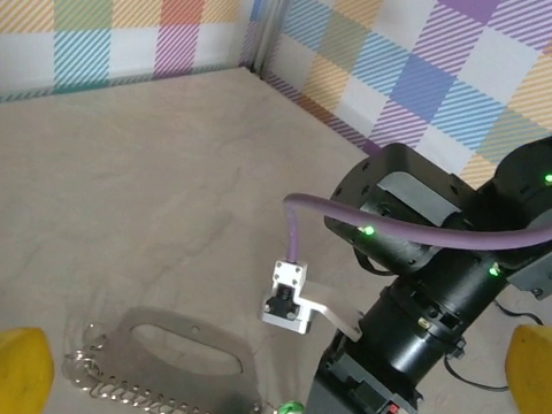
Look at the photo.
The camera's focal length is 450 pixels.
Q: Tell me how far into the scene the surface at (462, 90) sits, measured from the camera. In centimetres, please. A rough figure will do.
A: around 71 centimetres
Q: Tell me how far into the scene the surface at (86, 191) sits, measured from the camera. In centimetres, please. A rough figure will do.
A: around 51 centimetres
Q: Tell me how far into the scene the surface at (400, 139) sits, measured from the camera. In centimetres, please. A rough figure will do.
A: around 81 centimetres
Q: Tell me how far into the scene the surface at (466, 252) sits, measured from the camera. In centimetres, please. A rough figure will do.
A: around 28 centimetres
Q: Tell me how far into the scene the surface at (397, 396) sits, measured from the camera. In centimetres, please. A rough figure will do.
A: around 29 centimetres
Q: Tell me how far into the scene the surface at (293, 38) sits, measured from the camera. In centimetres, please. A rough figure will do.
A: around 89 centimetres
